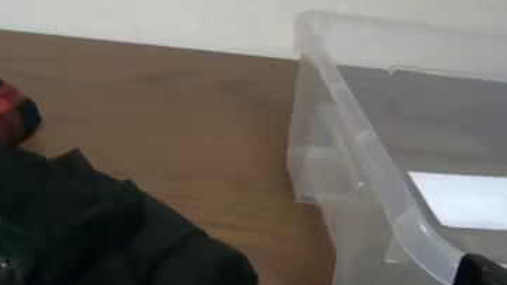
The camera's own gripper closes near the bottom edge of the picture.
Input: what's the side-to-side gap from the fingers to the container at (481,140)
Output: Right: 255 millimeters
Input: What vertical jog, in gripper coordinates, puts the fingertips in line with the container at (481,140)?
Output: Down: 147 millimeters
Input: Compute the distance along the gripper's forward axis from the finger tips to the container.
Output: About 330 millimeters
